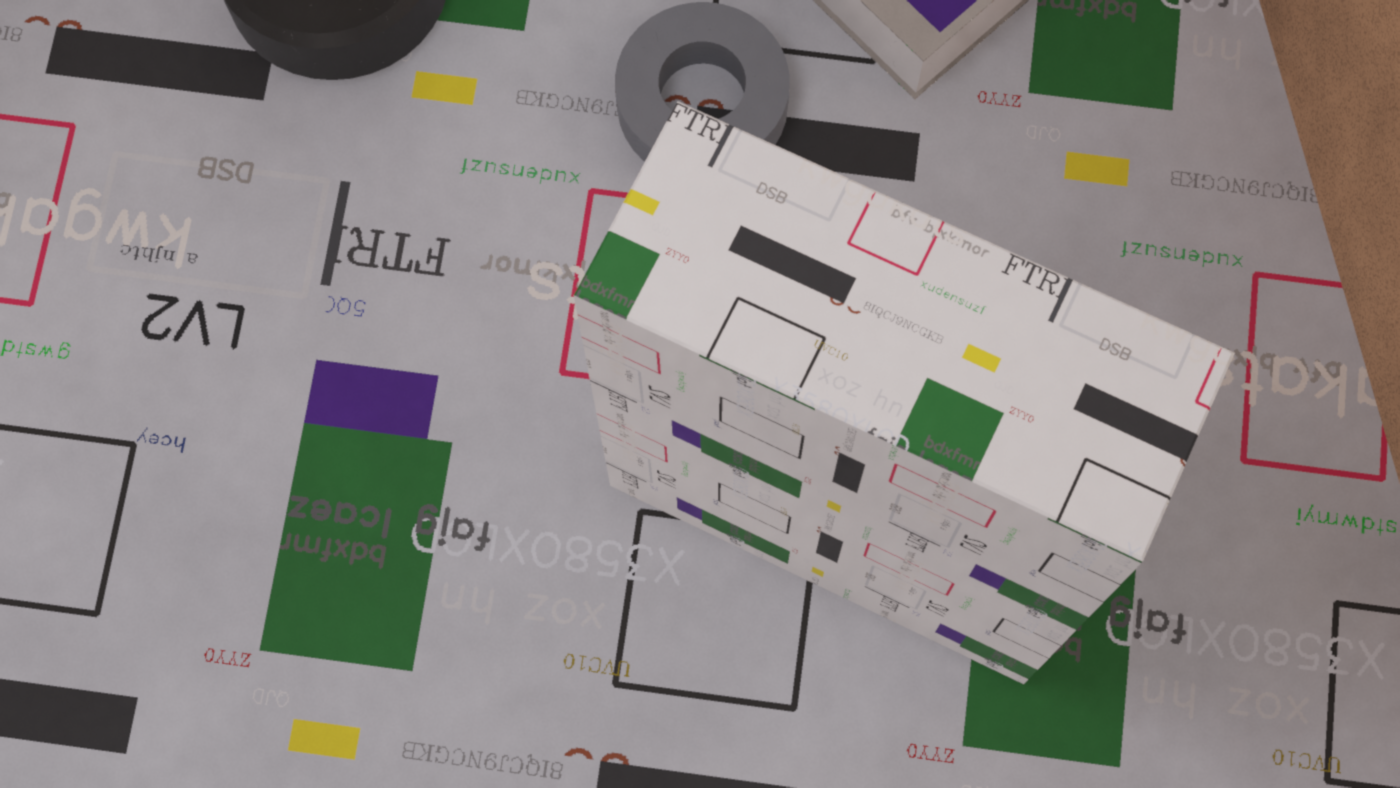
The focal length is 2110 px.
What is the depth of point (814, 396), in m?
0.537
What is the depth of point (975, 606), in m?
0.653
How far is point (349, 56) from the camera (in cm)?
76.9
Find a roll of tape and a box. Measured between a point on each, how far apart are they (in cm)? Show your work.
Roll of tape: at (701, 44), depth ≈ 77.5 cm
Box: at (882, 395), depth ≈ 53.7 cm
Difference in the image plane ≈ 13.7 cm
Depth difference = 77.5 - 53.7 = 23.8 cm
Straight-line distance = √(difference in the image plane² + depth difference²) = √(13.7² + 23.8²) = 27.5 cm
